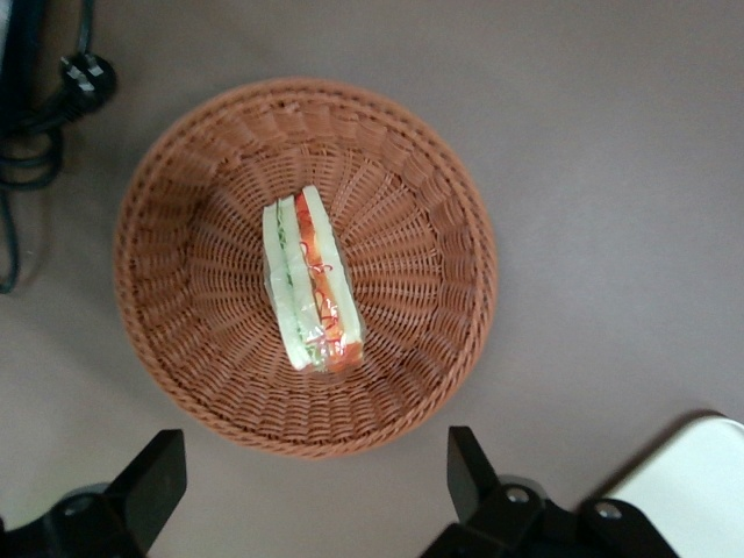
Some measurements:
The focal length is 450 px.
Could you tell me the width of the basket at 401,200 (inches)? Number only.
11.5
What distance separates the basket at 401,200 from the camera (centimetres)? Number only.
37.5
